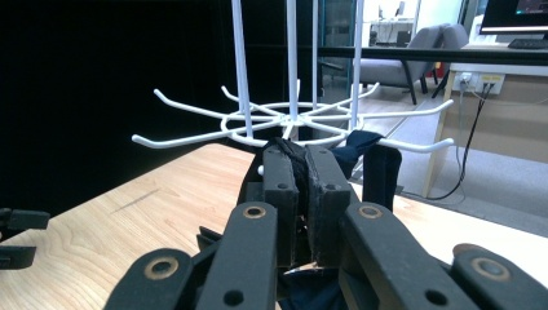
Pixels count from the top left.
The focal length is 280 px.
Q: Which is nearer to us in this shot, the spot at (544,204) or the spot at (199,216)?
A: The spot at (199,216) is closer.
Q: does the spot at (521,252) exceed 600 millimeters in distance from the camera
Write 1 for yes and 0 for no.
A: 0
Q: Now determine: the spot at (255,215) or the spot at (180,172), which is farther from the camera?
A: Probably the spot at (180,172).
